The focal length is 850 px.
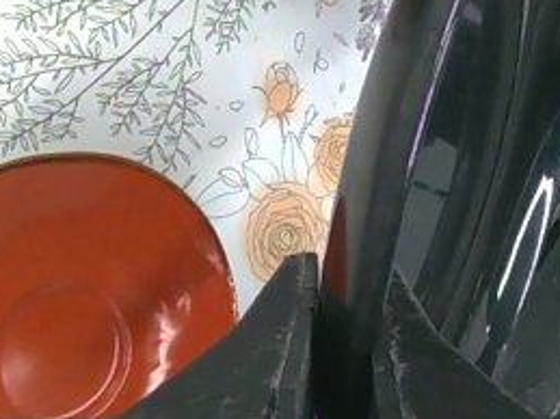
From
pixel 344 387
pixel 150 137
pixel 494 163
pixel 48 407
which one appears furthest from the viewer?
pixel 150 137

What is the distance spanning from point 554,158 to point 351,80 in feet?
0.47

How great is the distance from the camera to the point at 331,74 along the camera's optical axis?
335 millimetres

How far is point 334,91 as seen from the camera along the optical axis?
1.103 ft

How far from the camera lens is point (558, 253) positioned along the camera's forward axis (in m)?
0.44

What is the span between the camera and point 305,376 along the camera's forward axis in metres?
0.10

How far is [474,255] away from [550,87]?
4.6 cm

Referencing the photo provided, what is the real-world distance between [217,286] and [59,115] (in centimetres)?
7.4

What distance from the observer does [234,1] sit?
30.4 centimetres

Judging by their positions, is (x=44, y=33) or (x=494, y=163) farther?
(x=44, y=33)

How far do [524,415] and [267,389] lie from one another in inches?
1.02

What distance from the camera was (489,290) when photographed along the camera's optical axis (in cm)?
20.6

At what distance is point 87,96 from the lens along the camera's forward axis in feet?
0.89

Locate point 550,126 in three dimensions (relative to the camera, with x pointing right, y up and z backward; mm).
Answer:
(67, 21, -206)

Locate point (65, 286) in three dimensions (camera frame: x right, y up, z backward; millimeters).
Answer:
(-62, -22, -256)

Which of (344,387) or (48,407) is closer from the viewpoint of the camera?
(344,387)

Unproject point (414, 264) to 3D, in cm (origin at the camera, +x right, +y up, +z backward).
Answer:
(2.8, -1.2, -17.8)

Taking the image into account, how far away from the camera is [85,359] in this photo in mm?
261

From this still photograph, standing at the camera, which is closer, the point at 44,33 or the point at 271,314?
the point at 271,314

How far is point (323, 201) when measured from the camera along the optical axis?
0.33m

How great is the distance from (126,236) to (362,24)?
0.464 feet

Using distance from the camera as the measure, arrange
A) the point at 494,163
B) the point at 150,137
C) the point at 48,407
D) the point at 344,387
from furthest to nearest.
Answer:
the point at 150,137, the point at 48,407, the point at 494,163, the point at 344,387

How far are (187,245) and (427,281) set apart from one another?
0.368 feet
